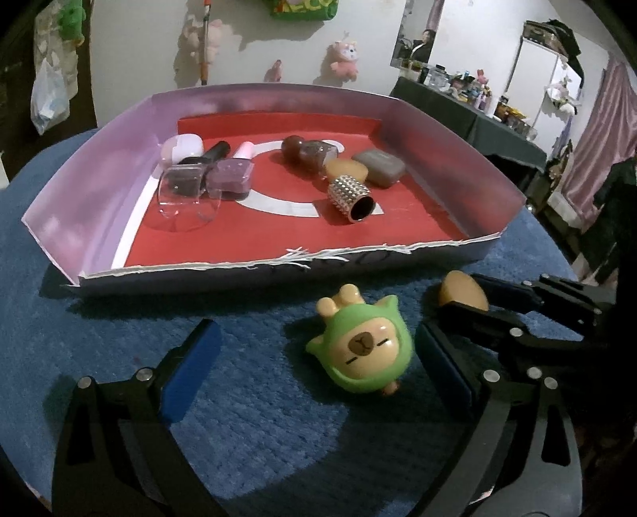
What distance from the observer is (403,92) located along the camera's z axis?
3.993 feet

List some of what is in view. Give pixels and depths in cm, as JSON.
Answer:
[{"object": "green toy", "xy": [360, 350], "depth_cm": 8.9}]

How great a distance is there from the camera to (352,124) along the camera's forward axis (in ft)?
0.925

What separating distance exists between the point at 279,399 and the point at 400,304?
0.088 metres

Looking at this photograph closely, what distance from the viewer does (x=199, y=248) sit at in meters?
0.143

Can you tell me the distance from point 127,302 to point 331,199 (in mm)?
159

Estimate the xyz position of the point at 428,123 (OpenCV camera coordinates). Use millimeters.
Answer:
(125, -146, 227)

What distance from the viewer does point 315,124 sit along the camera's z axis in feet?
0.896

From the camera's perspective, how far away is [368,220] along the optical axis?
0.186 meters

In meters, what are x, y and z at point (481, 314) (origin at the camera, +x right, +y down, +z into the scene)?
(0.087, 0.032, 0.106)

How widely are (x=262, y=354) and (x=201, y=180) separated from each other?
117 mm

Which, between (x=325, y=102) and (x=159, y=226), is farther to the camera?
(x=325, y=102)

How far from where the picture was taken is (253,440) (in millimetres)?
82

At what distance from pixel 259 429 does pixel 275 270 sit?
7.3 cm

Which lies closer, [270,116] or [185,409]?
[185,409]

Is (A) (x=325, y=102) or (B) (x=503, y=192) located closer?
(B) (x=503, y=192)

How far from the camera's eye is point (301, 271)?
0.112 metres

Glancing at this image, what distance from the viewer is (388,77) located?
1.221 meters
